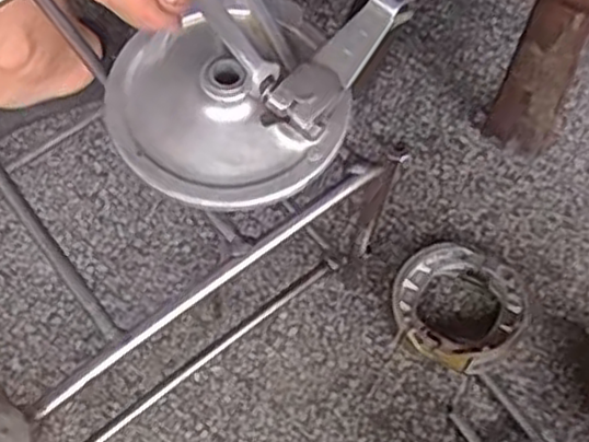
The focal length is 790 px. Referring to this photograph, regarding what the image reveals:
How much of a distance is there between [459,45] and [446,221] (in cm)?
18.7

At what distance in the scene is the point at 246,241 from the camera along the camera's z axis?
42.0 centimetres

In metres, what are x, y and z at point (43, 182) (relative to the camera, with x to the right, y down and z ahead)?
(-0.216, -0.034, 0.662)

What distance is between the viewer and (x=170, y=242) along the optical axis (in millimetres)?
647

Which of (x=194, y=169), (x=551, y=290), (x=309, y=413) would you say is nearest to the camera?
(x=194, y=169)

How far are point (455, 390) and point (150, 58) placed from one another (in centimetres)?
34.6

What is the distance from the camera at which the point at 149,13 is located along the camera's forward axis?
29.2cm

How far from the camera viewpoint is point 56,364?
59.2cm

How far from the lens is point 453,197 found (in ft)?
2.268

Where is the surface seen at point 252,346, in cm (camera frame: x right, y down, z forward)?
(-3.3, 9.9, 61.4)

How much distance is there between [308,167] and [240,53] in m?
0.071

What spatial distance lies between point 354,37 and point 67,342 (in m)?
0.335

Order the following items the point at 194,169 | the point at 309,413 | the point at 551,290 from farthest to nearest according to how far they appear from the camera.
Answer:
the point at 551,290 > the point at 309,413 > the point at 194,169

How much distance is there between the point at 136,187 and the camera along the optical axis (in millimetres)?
667

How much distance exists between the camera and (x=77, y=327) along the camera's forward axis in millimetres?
608

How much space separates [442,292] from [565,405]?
125mm

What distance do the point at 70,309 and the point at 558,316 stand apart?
39.1 centimetres

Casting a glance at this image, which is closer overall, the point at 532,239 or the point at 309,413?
the point at 309,413

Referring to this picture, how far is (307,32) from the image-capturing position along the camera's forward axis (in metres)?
0.458

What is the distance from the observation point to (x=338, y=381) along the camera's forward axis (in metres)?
0.610

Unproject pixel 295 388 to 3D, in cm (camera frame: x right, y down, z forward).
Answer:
(0.0, 13.0, 60.3)

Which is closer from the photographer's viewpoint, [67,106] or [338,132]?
[338,132]

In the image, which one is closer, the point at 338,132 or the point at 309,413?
the point at 338,132
